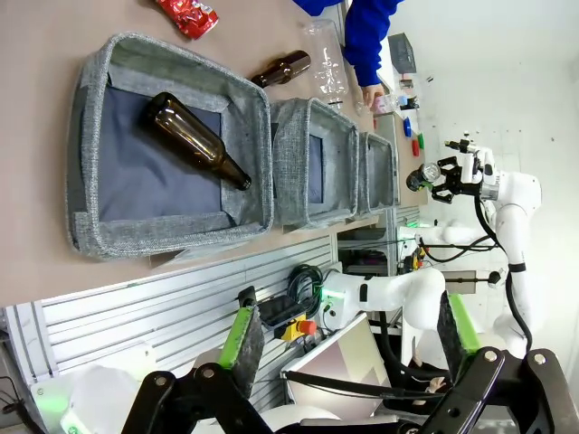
Operator: Depth to the spot at pixel (509, 107), please. (in mm)
Robot: 2614
Operator: Estimate the distance between the camera and the spot at pixel (157, 338). (in mm)
Robot: 541
Operator: please estimate depth for the spot at pixel (401, 235)
(in mm)
Robot: 2046
Operator: How far are the spot at pixel (347, 315) and the spot at pixel (509, 107) from each other, in mm?
Robot: 2932
